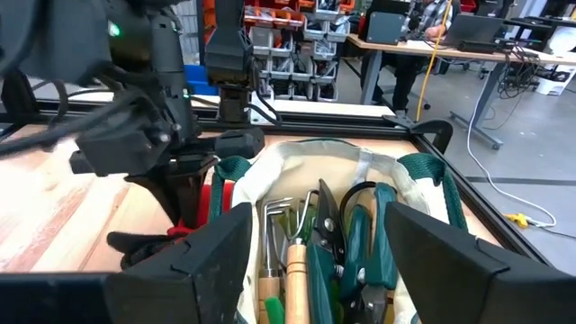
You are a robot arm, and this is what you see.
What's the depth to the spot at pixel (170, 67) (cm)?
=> 24.7
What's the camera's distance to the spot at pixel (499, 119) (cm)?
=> 310.9
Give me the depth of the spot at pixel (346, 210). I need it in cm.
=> 25.5
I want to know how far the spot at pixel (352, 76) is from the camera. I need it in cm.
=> 350.3
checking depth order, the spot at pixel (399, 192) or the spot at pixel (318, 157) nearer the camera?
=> spot at pixel (399, 192)
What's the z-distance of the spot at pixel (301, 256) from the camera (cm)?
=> 21.0
